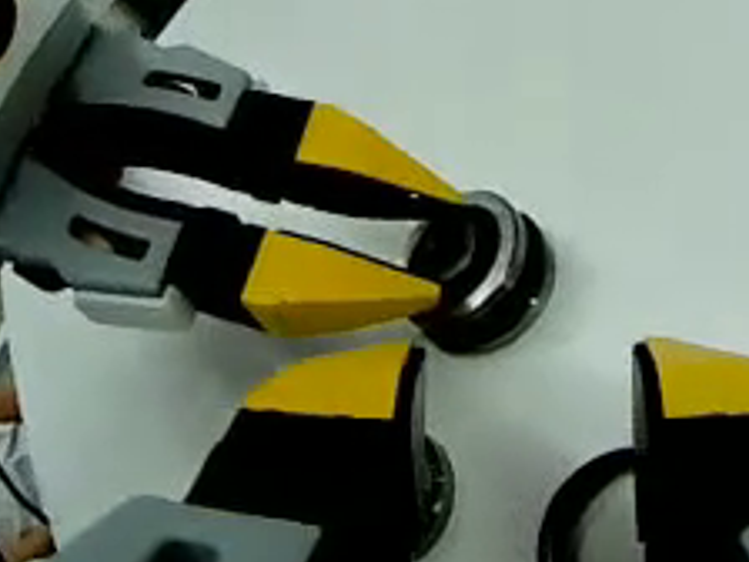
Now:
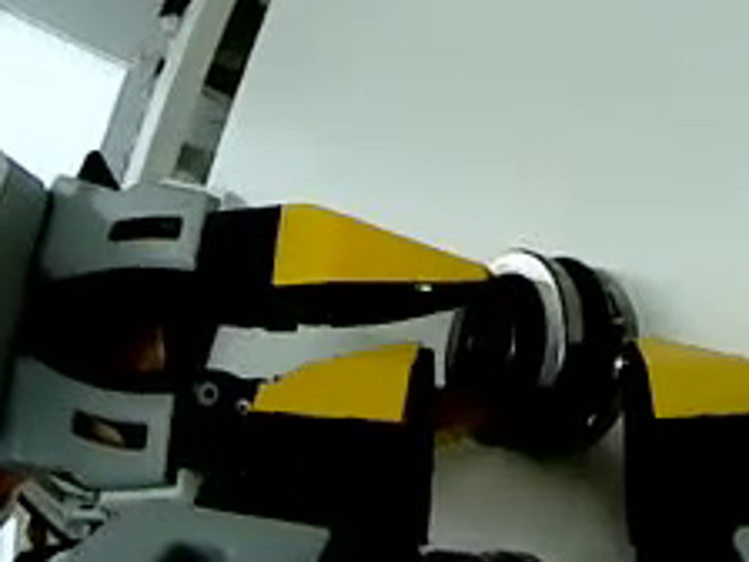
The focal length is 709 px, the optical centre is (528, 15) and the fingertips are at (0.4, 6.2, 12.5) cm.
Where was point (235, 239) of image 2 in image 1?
[264, 116]
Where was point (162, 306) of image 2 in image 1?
[177, 151]
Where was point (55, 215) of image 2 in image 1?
[94, 47]
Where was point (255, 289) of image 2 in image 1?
[275, 159]
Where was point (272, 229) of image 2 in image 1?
[303, 117]
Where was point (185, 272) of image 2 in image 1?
[213, 128]
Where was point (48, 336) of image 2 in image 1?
[58, 146]
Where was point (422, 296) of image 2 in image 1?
[408, 202]
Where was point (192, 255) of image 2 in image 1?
[224, 117]
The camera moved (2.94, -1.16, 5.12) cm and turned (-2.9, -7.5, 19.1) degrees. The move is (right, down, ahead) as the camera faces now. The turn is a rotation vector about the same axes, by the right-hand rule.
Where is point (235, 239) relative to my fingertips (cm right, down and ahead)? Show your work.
Same point in image 1: (264, 116)
Lens distortion: too large to triangulate
Depth ≈ 14.2 cm
Right of the camera ≈ -6.5 cm
Down from the camera ≈ 5.0 cm
From the fingertips = (right, down, depth) − fingertips = (-6.5, 5.0, 14.2) − (0.4, 6.2, 12.5) = (-6.9, -1.2, 1.7) cm
Between the fingers? no
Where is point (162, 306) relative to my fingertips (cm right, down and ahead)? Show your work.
Same point in image 1: (177, 151)
Lens distortion: too large to triangulate
Depth ≈ 14.5 cm
Right of the camera ≈ -8.9 cm
Down from the camera ≈ 7.1 cm
From the fingertips = (right, down, depth) − fingertips = (-8.9, 7.1, 14.5) − (0.4, 6.2, 12.5) = (-9.3, 0.9, 2.0) cm
Between the fingers? no
